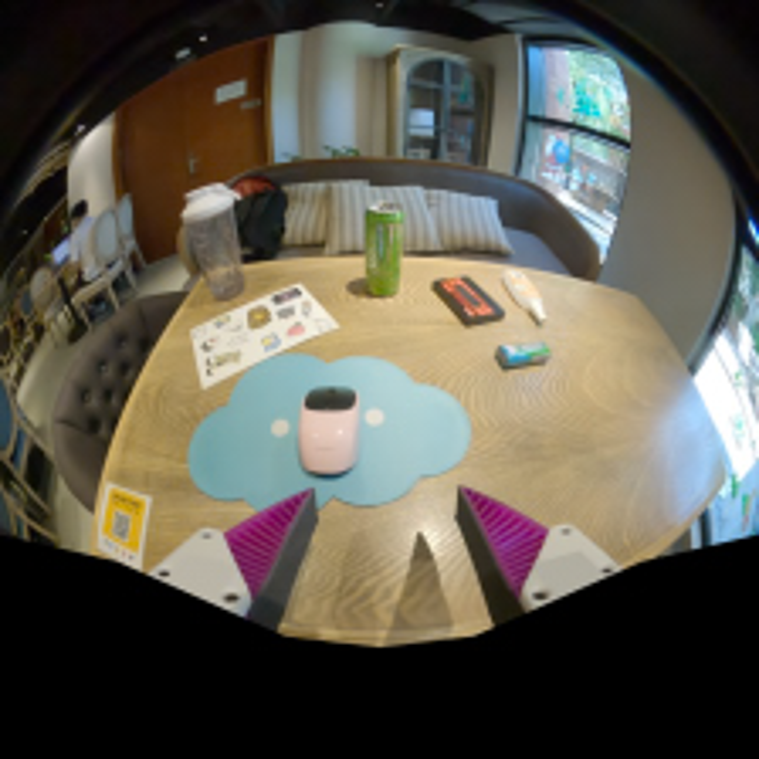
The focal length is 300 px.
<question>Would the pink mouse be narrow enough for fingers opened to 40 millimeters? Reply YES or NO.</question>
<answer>NO</answer>
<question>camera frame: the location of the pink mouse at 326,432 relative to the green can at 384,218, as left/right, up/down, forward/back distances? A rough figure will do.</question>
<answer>left: 56 millimeters, then down: 276 millimeters, then back: 102 millimeters</answer>
